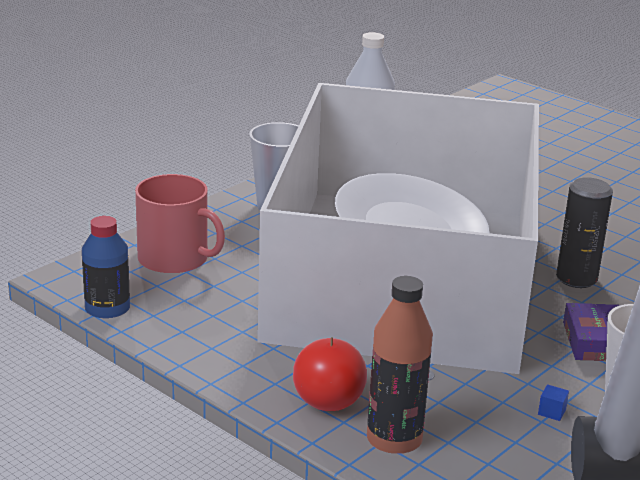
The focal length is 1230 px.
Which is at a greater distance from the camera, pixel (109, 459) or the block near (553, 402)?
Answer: Pixel (109, 459).
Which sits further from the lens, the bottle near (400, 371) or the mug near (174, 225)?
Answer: The mug.
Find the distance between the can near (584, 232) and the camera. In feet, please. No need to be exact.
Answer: 5ft.
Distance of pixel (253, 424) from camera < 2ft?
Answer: No.
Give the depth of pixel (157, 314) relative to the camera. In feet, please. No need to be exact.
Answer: 5ft.
